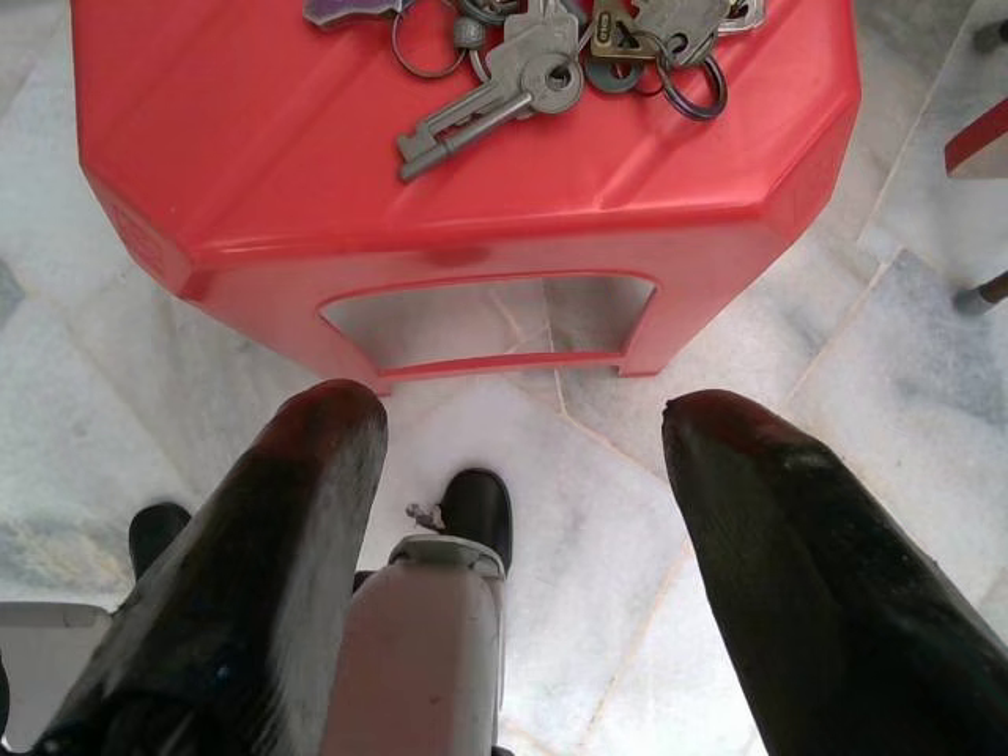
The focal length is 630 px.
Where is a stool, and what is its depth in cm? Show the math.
Pixel: (237, 142)
Edges: (96, 196), (829, 196)
Apparent span = 829 - 96 = 733 px
Actual span ≈ 25.3 cm
Distance from the camera = focal length × actual span / apparent span = 630 × 25.3 / 733 = 21.7 cm
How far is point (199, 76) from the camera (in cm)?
20.9
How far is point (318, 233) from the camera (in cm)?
20.4
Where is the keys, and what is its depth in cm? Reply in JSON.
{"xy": [542, 46], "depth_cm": 19.2}
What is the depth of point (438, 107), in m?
0.199
